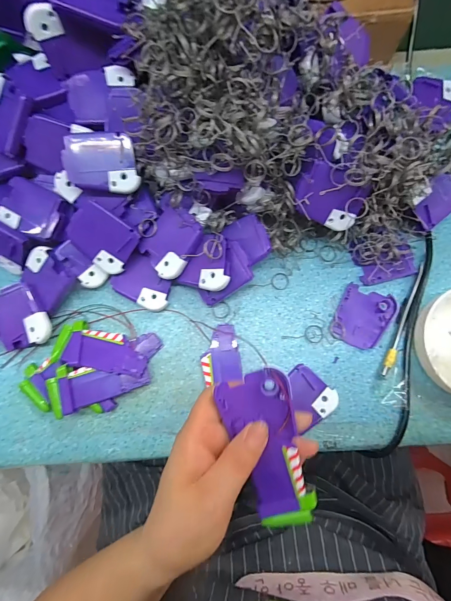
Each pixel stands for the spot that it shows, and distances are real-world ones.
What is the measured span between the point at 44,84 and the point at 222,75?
0.19 m

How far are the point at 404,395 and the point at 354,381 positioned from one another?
1.81 inches

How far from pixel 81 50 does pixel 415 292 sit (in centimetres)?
38.6

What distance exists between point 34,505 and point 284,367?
1.928ft

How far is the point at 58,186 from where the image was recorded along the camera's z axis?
0.959 ft

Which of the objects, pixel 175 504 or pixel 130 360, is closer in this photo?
pixel 175 504

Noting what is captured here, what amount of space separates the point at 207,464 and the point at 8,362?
9.27 inches

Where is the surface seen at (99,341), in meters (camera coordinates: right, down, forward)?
(-0.123, 0.040, 0.303)

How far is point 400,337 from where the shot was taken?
0.31 m

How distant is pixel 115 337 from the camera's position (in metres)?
0.30

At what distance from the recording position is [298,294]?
0.32 meters

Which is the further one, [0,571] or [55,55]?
[0,571]

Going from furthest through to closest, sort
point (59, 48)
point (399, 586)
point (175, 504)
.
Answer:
point (59, 48) → point (399, 586) → point (175, 504)

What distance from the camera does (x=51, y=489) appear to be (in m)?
0.59

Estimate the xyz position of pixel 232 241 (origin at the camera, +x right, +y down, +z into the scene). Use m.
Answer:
(0.007, -0.056, 0.298)

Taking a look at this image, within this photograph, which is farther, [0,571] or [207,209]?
[0,571]

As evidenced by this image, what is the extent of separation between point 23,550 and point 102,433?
0.58 meters

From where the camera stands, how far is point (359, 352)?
0.31 m

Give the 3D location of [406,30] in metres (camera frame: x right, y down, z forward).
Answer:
(0.196, -0.292, 0.337)

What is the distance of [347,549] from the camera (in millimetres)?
278

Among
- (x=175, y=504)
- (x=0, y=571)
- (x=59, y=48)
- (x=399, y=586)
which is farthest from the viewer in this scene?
(x=0, y=571)

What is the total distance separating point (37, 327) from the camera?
11.70 inches

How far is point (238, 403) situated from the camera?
8.83 inches
